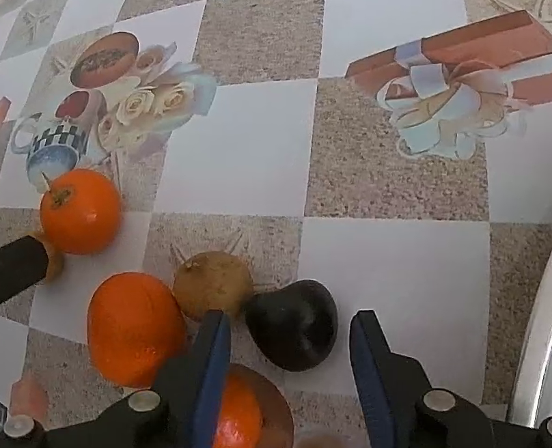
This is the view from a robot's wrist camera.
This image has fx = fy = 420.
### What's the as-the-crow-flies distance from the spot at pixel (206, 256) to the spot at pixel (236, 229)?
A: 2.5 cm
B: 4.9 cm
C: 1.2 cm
A: 2.5 cm

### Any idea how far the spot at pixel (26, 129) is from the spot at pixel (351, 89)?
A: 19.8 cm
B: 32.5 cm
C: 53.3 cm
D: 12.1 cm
A: 19.8 cm

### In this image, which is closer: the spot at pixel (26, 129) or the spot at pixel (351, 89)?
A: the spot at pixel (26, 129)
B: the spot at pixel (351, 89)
B: the spot at pixel (351, 89)

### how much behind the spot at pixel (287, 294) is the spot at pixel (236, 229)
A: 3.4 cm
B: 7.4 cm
A: 3.4 cm

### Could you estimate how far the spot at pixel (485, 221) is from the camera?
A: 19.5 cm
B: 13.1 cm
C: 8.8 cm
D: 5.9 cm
B: 13.1 cm

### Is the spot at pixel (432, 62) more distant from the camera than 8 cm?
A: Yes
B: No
A: Yes

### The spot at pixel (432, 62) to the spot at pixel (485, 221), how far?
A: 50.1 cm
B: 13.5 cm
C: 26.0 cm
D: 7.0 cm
D: 7.0 cm

